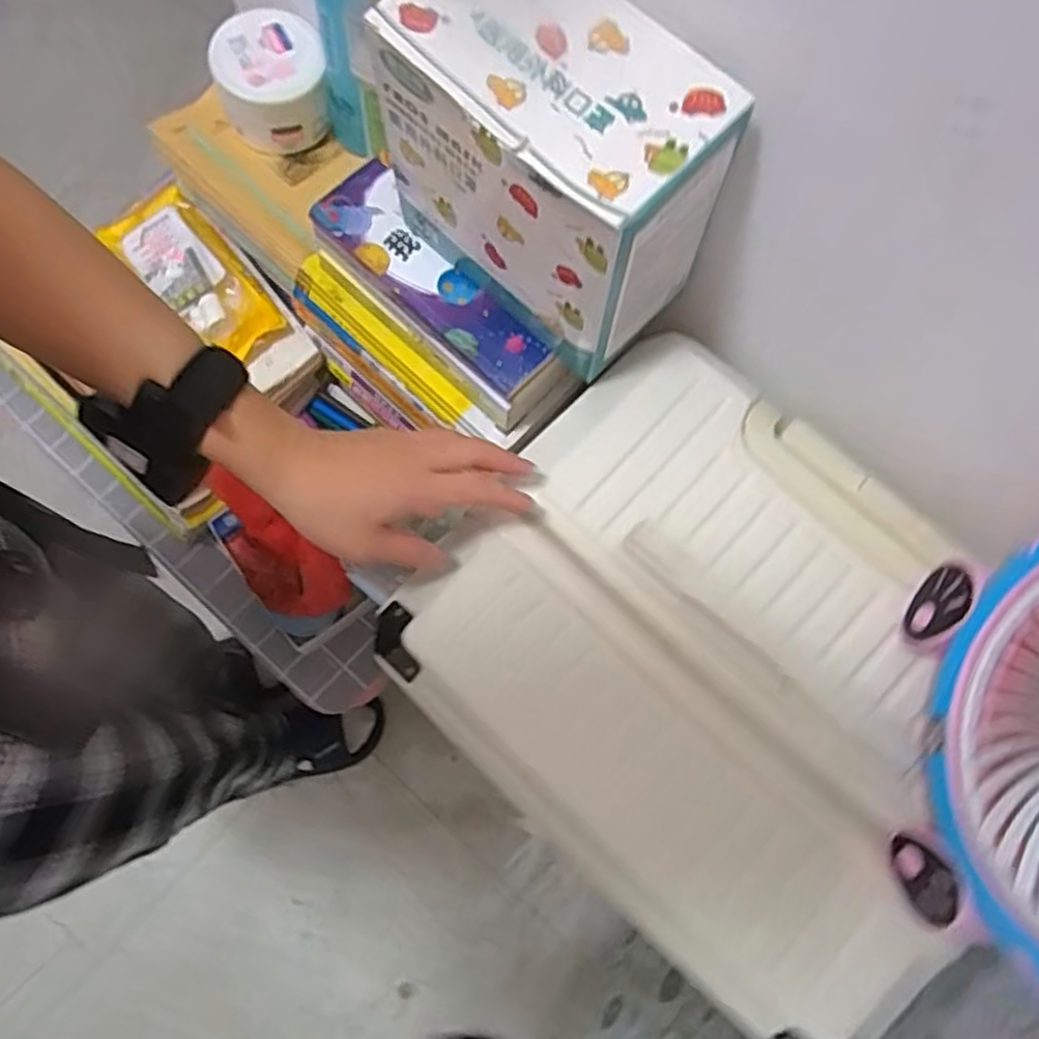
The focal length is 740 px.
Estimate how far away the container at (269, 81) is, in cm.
63.2
